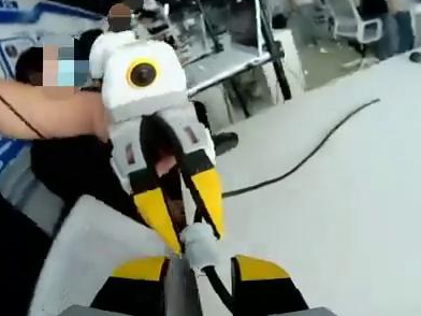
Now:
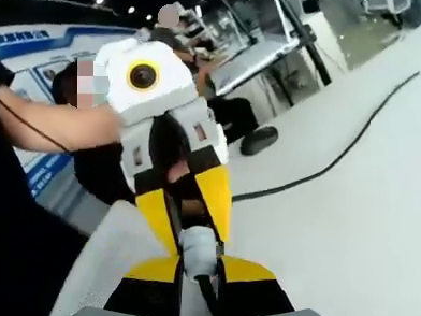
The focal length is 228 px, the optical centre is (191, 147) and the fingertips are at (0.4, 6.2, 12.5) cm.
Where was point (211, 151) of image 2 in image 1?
[203, 154]
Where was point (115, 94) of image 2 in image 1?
[112, 88]
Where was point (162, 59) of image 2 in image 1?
[164, 60]
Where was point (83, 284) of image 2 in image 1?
[57, 280]
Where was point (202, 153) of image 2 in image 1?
[195, 155]
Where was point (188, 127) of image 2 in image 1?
[178, 129]
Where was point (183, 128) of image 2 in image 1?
[173, 130]
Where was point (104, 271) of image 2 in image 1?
[76, 268]
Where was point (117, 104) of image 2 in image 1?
[112, 99]
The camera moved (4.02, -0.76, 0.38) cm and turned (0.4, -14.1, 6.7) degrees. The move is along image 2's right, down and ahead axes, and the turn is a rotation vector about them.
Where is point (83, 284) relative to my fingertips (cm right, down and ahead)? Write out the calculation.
Same point in image 1: (57, 280)
Lens distortion: too large to triangulate
Depth ≈ 23.8 cm
Right of the camera ≈ -14.5 cm
Down from the camera ≈ 18.2 cm
From the fingertips = (right, down, depth) − fingertips = (-14.5, 18.2, 23.8) − (0.4, 6.2, 12.5) = (-14.9, 12.0, 11.3) cm
Between the fingers? no
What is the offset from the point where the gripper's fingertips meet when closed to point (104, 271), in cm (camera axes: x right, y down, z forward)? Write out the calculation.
Same point in image 1: (76, 268)
Lens distortion: too large to triangulate
Depth ≈ 27.0 cm
Right of the camera ≈ -12.3 cm
Down from the camera ≈ 17.5 cm
From the fingertips = (right, down, depth) − fingertips = (-12.3, 17.5, 27.0) − (0.4, 6.2, 12.5) = (-12.7, 11.3, 14.5) cm
Between the fingers? no
